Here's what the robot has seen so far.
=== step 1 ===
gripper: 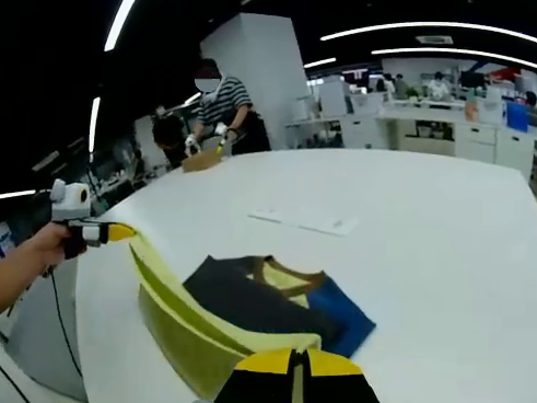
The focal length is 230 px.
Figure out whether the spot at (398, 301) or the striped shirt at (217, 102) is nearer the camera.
In the depth comparison of the striped shirt at (217, 102) and the spot at (398, 301), the closer one is the spot at (398, 301).
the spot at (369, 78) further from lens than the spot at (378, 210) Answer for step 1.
Yes.
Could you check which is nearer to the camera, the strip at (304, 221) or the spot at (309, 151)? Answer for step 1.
Between the spot at (309, 151) and the strip at (304, 221), the nearer to the camera turns out to be the strip at (304, 221).
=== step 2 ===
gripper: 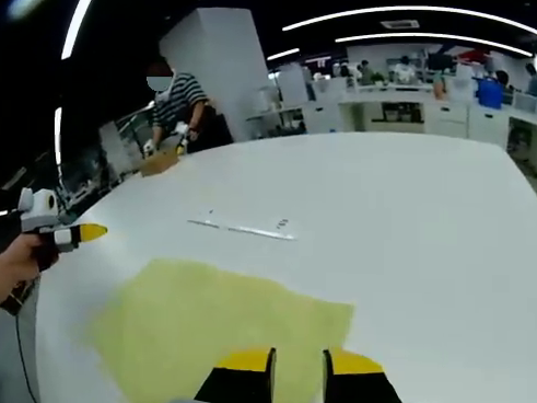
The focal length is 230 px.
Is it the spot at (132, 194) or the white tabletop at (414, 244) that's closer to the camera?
In this photo, of the spot at (132, 194) and the white tabletop at (414, 244), the one closer to the camera is the white tabletop at (414, 244).
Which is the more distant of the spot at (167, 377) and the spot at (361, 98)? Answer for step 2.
Comparing the spot at (361, 98) and the spot at (167, 377), the more distant object is the spot at (361, 98).
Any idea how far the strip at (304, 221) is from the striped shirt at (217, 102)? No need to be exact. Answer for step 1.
Measured in 3D, the distance from the strip at (304, 221) to the striped shirt at (217, 102) is 1496 millimetres.
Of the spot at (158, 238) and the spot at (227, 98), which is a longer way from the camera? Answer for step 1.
Of the two, the spot at (158, 238) and the spot at (227, 98), the farther is the spot at (227, 98).
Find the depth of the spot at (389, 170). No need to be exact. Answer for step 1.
In camera coordinates, the spot at (389, 170) has a depth of 649 millimetres.
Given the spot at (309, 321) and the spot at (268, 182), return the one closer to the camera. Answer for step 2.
Out of the spot at (309, 321) and the spot at (268, 182), closest to the camera is the spot at (309, 321).
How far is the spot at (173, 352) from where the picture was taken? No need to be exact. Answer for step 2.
The camera is separated from the spot at (173, 352) by 206 millimetres.
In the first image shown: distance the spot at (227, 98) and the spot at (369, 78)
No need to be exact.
The distance from the spot at (227, 98) to the spot at (369, 78) is 3806 millimetres.
